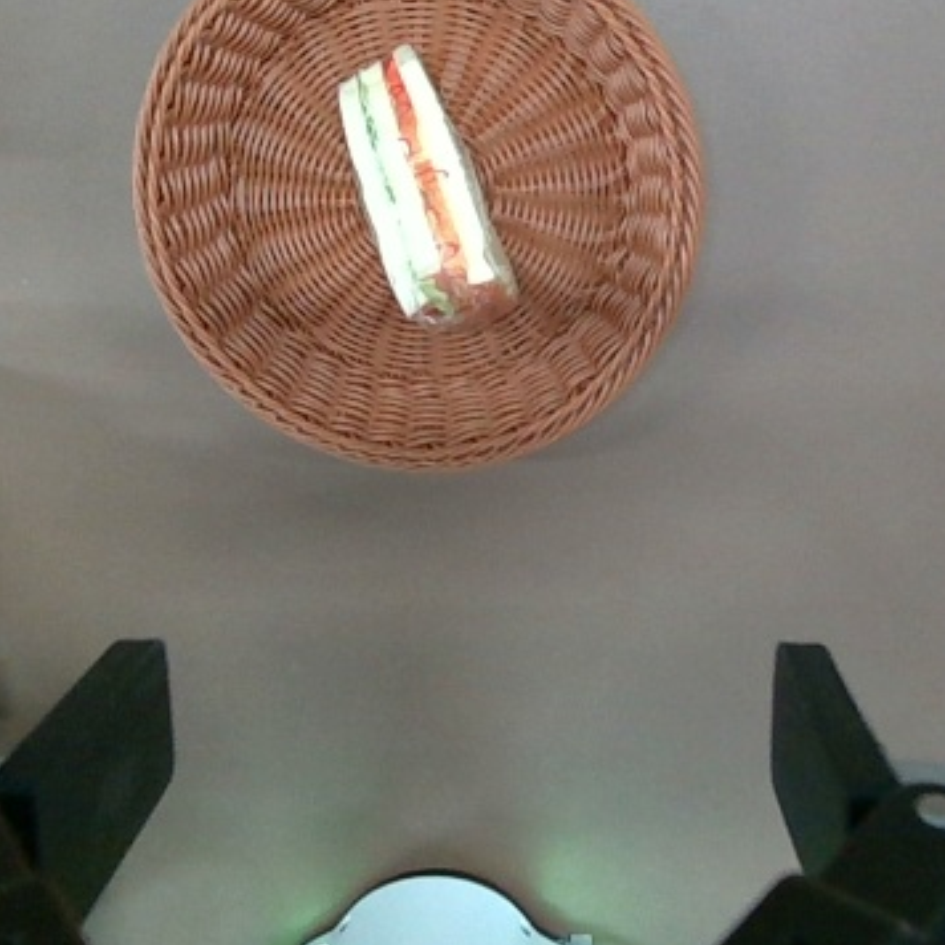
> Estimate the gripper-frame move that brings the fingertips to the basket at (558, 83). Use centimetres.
Right 1.6 centimetres / up 11.8 centimetres / forward 41.7 centimetres
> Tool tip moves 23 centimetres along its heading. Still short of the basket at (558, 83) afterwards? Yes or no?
Yes
